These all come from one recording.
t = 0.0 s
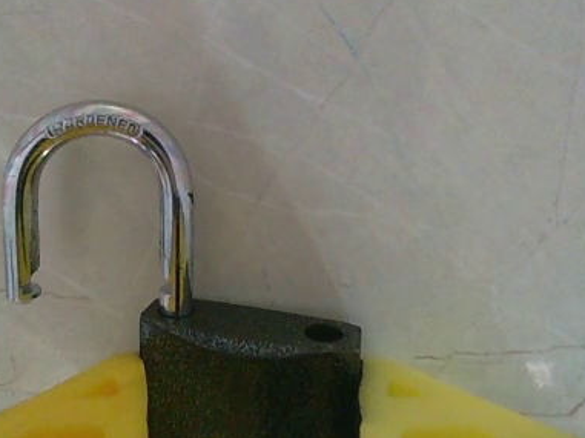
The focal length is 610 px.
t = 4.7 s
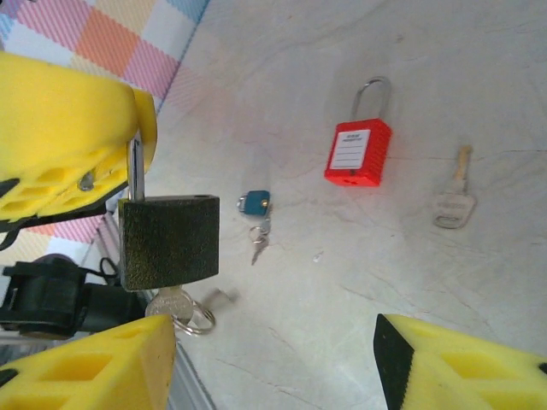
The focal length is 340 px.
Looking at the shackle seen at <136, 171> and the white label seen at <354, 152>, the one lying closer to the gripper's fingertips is the shackle.
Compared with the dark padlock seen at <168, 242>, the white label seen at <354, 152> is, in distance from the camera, farther.
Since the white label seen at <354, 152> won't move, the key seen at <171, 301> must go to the right in the image to meet it.
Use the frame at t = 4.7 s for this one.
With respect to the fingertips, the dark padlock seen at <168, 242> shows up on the left side of the frame.
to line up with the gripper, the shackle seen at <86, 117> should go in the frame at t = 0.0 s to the right.
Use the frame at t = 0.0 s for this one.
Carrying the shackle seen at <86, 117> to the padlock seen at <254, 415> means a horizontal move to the right in the frame.
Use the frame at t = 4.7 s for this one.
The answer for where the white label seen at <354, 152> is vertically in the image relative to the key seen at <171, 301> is up.
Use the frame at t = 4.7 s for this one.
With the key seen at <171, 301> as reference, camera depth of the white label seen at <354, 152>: farther.
